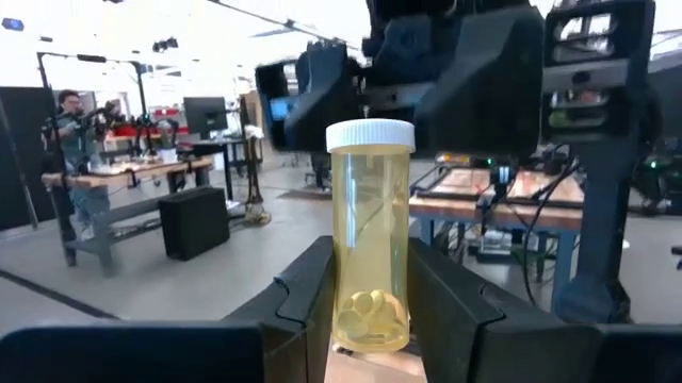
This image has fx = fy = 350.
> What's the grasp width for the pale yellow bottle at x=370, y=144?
2.1 cm or so.
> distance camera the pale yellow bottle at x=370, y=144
Its depth is about 9.3 cm.
